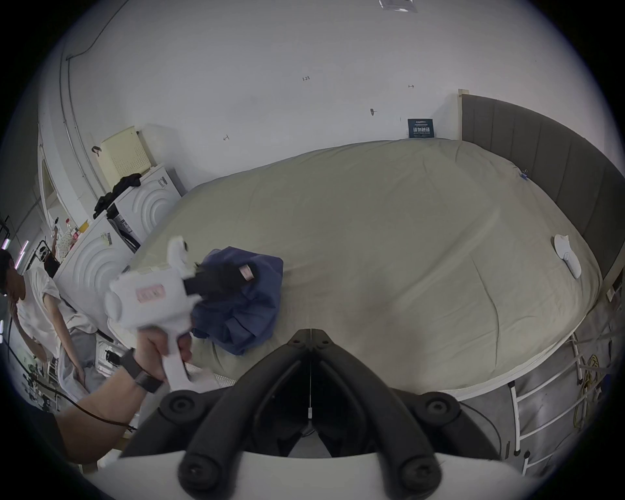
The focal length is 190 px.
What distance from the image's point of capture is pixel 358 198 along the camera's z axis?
511 millimetres

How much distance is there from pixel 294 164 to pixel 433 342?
950mm

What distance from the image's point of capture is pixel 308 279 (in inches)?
13.95

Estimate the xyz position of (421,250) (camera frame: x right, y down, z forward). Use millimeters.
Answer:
(218, 1, 329)

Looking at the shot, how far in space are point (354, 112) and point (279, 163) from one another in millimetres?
557

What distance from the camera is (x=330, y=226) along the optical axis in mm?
449

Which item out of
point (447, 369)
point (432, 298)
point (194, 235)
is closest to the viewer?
point (447, 369)

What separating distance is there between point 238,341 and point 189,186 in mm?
1653

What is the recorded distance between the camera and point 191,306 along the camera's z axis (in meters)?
0.196

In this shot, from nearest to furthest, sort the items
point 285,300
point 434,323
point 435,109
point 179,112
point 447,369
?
point 447,369
point 434,323
point 285,300
point 435,109
point 179,112

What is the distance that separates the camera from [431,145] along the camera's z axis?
28.42 inches

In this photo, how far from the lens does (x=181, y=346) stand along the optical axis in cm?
17.9

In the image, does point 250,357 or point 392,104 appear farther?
point 392,104

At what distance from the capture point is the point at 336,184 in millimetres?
605

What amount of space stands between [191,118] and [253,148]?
57.5 cm

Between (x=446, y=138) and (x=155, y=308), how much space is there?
147.0 centimetres

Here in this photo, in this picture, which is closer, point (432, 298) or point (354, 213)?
point (432, 298)

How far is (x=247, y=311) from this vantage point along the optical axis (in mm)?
269

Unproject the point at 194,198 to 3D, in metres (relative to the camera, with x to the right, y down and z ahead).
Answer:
(-0.761, -0.333, 1.006)

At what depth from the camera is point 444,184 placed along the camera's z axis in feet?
1.505

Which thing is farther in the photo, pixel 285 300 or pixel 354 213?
pixel 354 213

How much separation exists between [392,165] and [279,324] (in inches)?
26.30

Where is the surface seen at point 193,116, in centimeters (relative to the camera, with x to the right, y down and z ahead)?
(-85.9, -97.0, 92.0)
